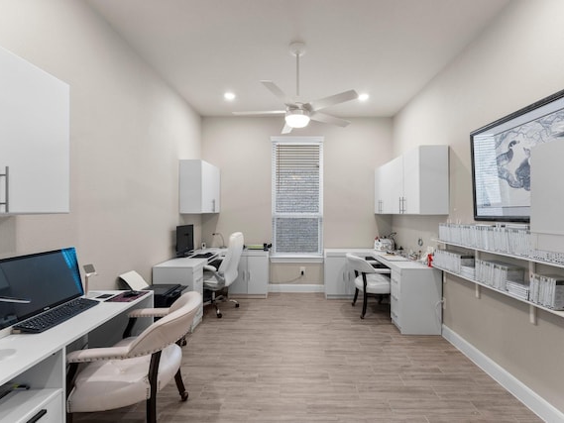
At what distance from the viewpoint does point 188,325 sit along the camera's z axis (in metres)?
1.91

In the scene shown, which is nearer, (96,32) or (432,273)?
(96,32)

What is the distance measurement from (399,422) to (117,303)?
85.4 inches

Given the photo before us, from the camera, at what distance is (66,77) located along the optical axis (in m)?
2.29

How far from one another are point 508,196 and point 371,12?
1.93 meters

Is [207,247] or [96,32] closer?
[96,32]

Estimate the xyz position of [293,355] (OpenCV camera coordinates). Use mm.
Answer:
(128, 1468, 3008)

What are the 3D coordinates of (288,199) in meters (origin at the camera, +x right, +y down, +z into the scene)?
(0.14, -0.22, 5.46)

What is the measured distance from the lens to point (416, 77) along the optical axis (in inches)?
145

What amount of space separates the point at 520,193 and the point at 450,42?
174 cm

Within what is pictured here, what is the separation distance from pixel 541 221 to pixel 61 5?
324 centimetres

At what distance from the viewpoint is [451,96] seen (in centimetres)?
325

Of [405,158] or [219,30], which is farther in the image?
[405,158]

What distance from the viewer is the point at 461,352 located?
2999mm

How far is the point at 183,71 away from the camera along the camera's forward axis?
369 centimetres

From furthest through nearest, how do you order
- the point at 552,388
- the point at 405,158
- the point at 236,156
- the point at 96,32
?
the point at 236,156, the point at 405,158, the point at 96,32, the point at 552,388

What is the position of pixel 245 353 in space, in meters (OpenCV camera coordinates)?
(-0.37, 1.46, 3.06)

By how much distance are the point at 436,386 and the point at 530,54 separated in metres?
2.72

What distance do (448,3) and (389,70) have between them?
116 centimetres

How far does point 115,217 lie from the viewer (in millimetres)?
2881

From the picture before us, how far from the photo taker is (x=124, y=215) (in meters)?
3.02

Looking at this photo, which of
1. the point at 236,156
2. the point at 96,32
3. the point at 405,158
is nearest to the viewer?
the point at 96,32

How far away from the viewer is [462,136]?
3.03 m
